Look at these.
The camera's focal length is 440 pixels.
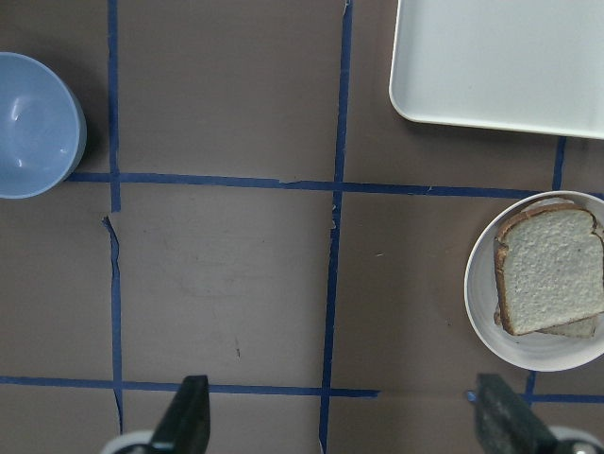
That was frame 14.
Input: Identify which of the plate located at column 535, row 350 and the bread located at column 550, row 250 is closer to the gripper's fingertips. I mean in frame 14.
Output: bread
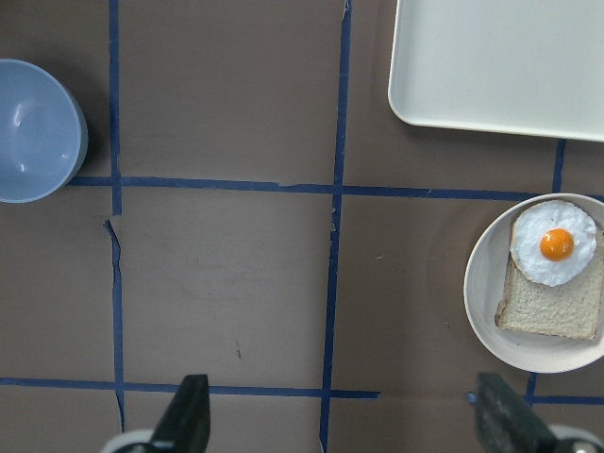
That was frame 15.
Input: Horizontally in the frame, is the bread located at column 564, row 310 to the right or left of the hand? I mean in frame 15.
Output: right
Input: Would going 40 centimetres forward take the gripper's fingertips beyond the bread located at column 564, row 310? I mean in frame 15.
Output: Yep
